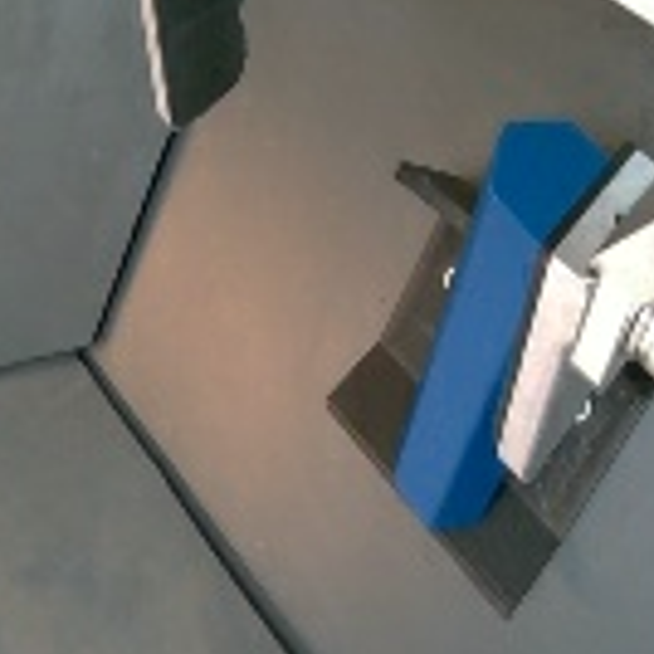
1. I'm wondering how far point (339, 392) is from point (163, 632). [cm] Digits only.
16.3
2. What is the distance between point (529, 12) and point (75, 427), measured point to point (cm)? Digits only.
33.9
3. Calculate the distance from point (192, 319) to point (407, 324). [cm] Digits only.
15.1
